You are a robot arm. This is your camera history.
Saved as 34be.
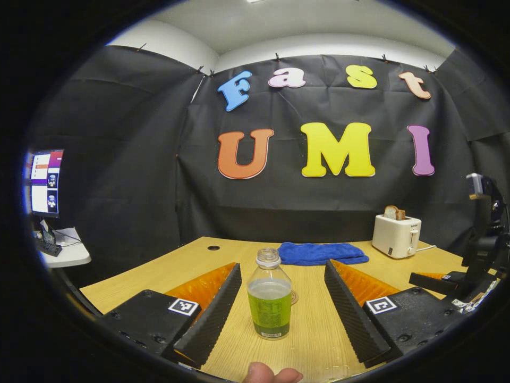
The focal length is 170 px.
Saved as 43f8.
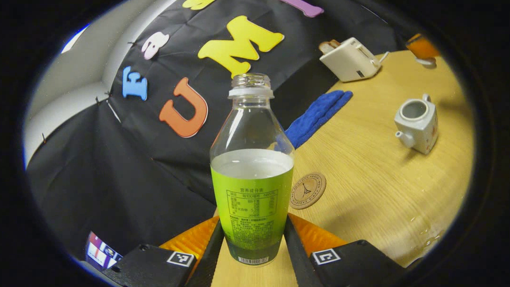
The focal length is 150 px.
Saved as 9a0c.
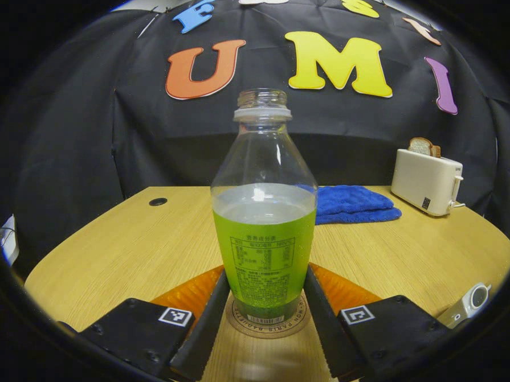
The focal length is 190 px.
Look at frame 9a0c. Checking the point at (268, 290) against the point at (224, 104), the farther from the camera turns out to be the point at (224, 104).
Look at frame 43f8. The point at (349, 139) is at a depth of 29.3 cm.
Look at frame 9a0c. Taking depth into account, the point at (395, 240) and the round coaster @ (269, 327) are 26.0 cm apart.
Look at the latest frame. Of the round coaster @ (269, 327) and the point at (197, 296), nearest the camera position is the point at (197, 296).
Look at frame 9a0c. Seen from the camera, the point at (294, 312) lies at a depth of 12.4 cm.
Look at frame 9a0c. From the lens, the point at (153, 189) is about 56.9 cm away.
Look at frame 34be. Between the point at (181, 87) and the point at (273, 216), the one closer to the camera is the point at (273, 216).
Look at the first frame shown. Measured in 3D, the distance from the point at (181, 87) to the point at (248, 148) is 77.1 cm.
